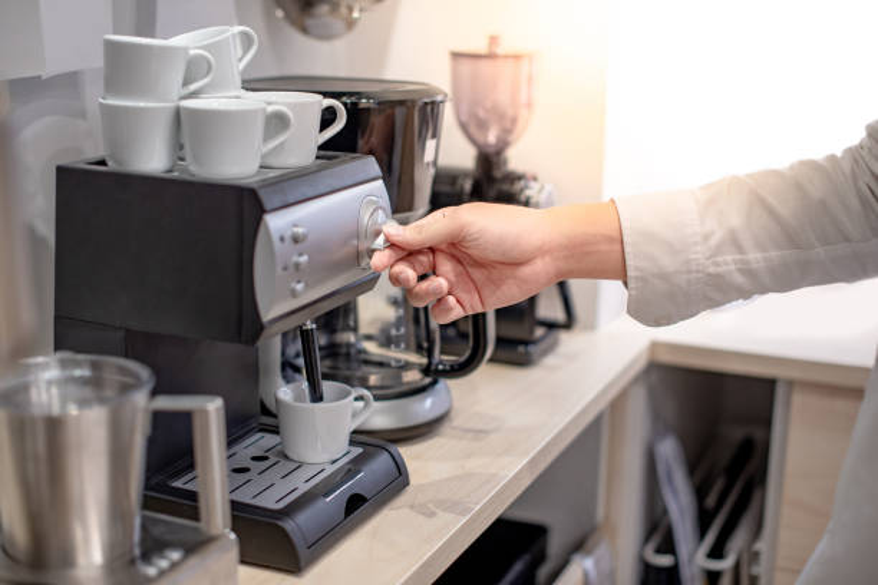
closest between the black lid and the spot at (571, 356):
black lid
distance camera to the drip tray near (289, 496) (m):
1.22
depth at the spot at (864, 182) (m):
1.32
